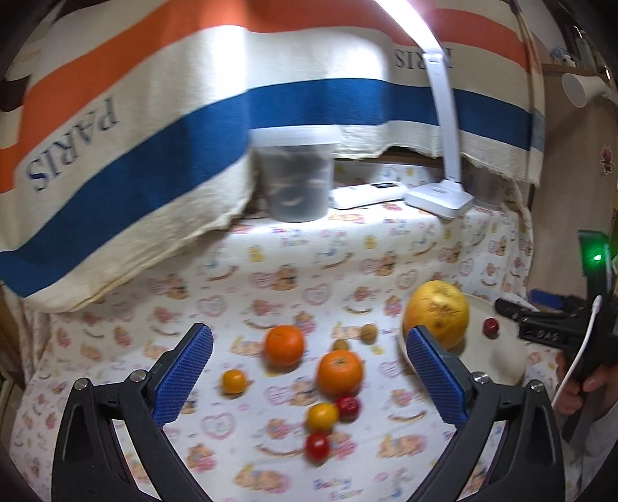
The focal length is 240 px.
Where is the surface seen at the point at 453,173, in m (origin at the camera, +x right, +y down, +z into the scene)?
(0.240, -0.139, 0.319)

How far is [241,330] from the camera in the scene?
0.287 metres

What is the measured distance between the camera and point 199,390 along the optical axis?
8.62 inches

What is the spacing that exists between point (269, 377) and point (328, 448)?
111 millimetres

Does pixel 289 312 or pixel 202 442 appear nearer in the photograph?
pixel 202 442

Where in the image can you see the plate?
[502, 371]

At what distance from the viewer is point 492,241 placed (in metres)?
0.331

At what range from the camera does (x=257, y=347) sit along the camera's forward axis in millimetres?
281

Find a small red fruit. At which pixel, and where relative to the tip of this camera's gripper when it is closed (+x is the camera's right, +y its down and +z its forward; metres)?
(491, 327), offset (0.261, 0.064, 0.122)

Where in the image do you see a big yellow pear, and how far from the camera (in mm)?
(437, 315), 226 mm

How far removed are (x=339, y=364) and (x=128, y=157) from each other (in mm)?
278

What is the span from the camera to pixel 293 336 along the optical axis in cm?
25.3

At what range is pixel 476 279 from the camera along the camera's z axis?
13.49 inches

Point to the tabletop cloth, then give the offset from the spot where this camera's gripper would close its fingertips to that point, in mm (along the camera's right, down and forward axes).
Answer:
[232,294], offset (-89, 8, 138)

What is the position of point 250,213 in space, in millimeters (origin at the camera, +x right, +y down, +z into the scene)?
(-71, -55, 288)

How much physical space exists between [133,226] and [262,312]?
0.183m

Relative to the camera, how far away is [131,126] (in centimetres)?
14.0

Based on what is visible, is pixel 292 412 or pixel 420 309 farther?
pixel 420 309

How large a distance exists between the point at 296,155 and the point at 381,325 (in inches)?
9.62

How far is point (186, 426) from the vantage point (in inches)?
6.89

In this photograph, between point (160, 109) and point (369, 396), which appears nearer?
point (160, 109)
